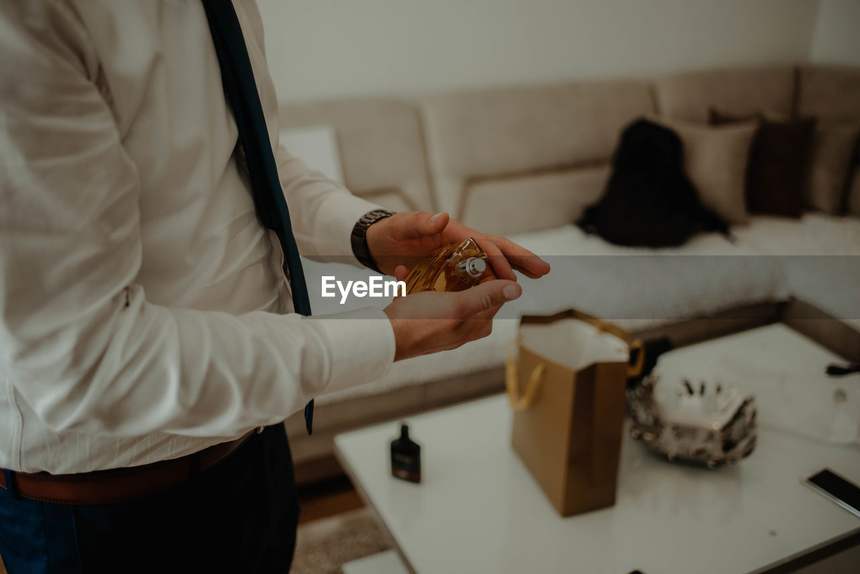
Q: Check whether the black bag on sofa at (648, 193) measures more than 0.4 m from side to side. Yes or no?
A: no
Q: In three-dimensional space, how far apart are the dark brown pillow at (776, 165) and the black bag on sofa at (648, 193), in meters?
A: 0.48 m
